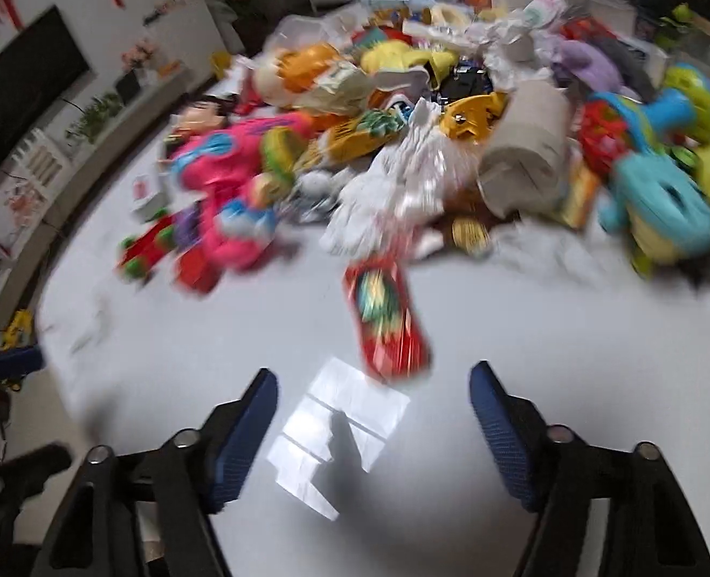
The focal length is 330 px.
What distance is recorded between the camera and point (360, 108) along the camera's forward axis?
23.1cm

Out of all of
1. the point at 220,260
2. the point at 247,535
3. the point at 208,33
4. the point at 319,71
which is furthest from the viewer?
the point at 208,33

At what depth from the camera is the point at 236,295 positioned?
20.7 cm

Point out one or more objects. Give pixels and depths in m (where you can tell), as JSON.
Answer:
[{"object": "red snack wrapper", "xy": [386, 324], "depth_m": 0.159}, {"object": "blue-green toy", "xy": [661, 205]}, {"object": "grey paper roll", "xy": [526, 157], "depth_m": 0.146}]

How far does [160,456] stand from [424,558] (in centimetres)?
12.4

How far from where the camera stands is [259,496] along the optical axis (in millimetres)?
143

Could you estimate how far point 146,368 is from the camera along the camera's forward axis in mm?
196

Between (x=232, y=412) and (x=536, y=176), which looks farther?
(x=536, y=176)

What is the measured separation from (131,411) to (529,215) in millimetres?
300

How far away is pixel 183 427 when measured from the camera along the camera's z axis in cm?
17.0

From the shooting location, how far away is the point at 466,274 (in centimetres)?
17.9

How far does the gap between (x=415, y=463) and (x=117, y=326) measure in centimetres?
24.4

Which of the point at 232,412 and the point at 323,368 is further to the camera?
the point at 323,368

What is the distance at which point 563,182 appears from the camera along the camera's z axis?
0.515 feet

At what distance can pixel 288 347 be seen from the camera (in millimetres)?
181

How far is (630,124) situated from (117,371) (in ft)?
1.282

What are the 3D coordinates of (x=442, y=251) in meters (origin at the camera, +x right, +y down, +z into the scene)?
(0.051, -0.022, 0.190)

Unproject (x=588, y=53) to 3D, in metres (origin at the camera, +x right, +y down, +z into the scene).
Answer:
(0.187, -0.194, 0.168)
